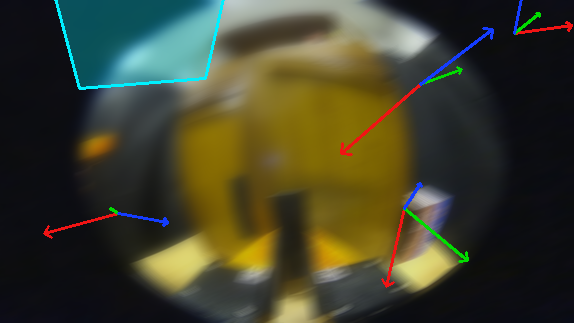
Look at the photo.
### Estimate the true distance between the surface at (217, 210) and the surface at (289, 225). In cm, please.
29.5 cm

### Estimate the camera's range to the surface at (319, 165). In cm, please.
18.4 cm

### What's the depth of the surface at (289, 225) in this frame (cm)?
12.0 cm

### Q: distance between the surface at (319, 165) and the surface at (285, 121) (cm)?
7.8 cm

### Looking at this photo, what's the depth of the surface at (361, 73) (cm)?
18.1 cm

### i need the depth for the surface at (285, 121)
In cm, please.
16.7 cm

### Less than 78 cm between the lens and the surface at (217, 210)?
yep

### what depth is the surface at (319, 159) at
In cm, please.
18.3 cm

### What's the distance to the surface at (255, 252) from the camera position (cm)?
9.3 cm

